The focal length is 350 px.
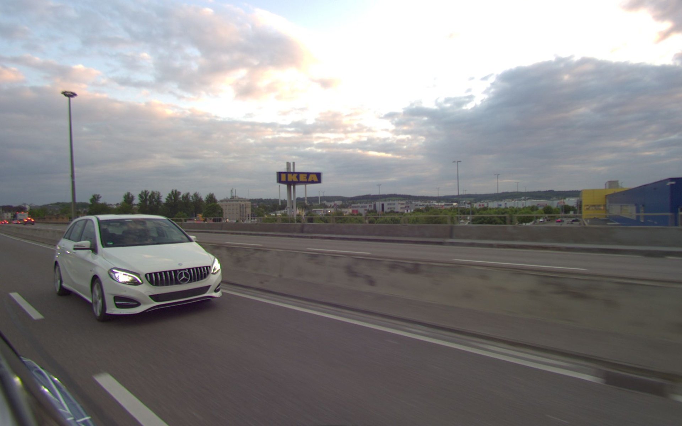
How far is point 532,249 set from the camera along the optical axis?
1220 cm

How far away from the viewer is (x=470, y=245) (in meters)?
13.7

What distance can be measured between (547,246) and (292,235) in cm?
1302

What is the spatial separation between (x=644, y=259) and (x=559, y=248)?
8.81 ft

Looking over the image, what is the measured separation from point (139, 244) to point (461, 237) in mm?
11923

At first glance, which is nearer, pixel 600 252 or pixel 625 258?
pixel 625 258

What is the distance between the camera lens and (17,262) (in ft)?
41.2

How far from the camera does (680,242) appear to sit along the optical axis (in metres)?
10.4

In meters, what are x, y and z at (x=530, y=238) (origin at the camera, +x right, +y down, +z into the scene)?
(7.10, 0.95, 12.95)

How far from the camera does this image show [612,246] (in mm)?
10861

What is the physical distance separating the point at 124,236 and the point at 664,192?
52005mm

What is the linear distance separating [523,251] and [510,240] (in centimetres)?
171

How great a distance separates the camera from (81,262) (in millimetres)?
6002

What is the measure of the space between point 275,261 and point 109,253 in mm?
3120

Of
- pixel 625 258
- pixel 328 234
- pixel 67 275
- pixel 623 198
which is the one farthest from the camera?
pixel 623 198

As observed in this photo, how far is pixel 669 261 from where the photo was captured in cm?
878

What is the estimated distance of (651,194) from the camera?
4595cm

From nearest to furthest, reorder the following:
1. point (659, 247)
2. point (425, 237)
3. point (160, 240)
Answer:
1. point (160, 240)
2. point (659, 247)
3. point (425, 237)

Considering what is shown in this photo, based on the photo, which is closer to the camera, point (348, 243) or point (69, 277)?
point (69, 277)

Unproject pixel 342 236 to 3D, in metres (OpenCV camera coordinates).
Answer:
(0.35, 1.25, 18.80)

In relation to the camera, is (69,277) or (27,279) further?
(27,279)

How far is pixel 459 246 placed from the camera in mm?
13896

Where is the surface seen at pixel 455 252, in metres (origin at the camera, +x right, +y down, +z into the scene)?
(3.91, 1.29, 11.52)
